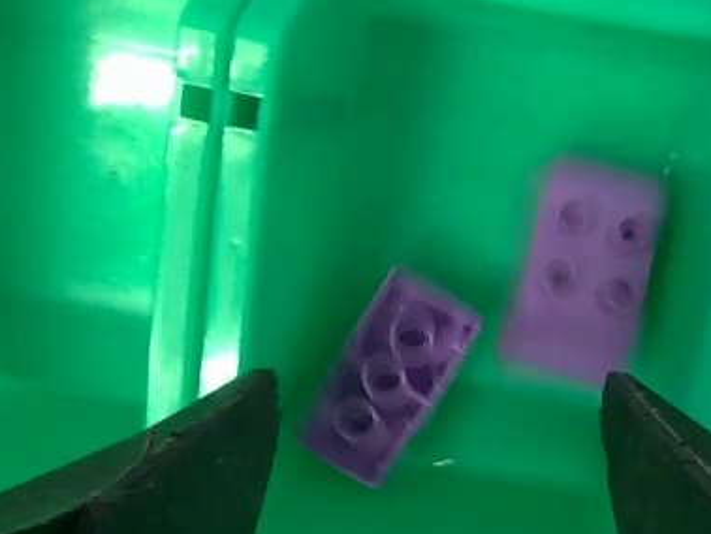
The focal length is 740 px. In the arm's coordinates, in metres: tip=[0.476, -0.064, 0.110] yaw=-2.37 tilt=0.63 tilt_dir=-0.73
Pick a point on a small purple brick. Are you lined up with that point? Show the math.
Small purple brick: at (412, 339)
Spot straight below the gripper: (463, 285)
Error right in the picture ≈ -0.015 m
Error up in the picture ≈ -0.014 m
Picture right, in the arm's axes = (cos(yaw), sin(yaw)) = (cos(-2.37), sin(-2.37)) = (-0.717, -0.697)
Picture up, in the arm's axes = (-sin(yaw), cos(yaw)) = (0.697, -0.717)
Move = error right * picture right + error up * picture up = -0.015 * (-0.717, -0.697) + (-0.014) * (0.697, -0.717) = (0.001, 0.020) m
Target = tip + move = (0.476, -0.064) + (0.001, 0.020) = (0.477, -0.044) m
Distance to move = sqrt(0.001^2 + 0.020^2) = 0.02002 m
Lined up (within 0.02 m)? 0.02002 >= 0.02, so no
